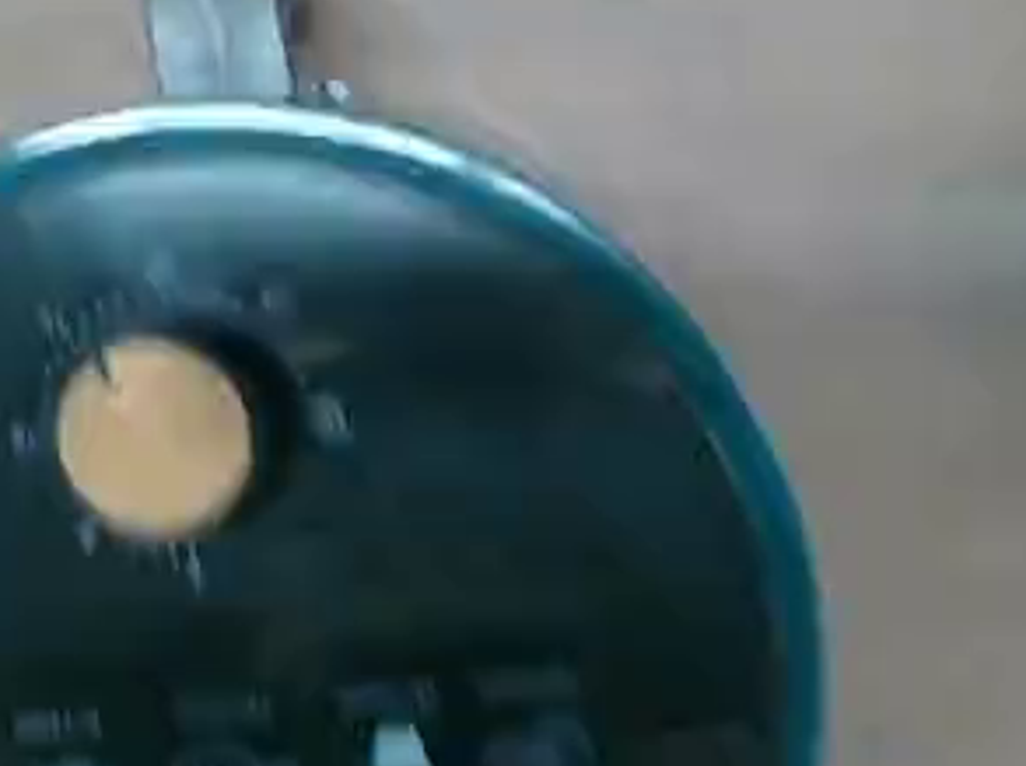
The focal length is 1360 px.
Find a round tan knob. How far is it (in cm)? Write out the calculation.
Location: (155, 424)
Opposite edges: (108, 345), (201, 529)
Size in pixels = sqrt((201 - 108)^2 + (529 - 345)^2) = 206 px
Real size ≈ 3.2 cm
Distance from the camera = focal length * real size / size in pixels = 1360 * 3.2 / 206 = 21.1 cm
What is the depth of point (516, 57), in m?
0.48
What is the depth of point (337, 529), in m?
0.23
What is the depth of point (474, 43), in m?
0.48
